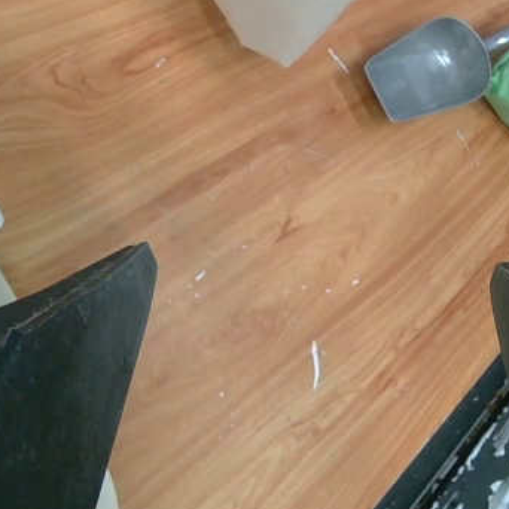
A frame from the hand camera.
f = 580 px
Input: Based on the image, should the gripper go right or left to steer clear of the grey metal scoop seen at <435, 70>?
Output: left
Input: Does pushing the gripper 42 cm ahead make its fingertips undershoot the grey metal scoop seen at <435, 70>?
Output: no
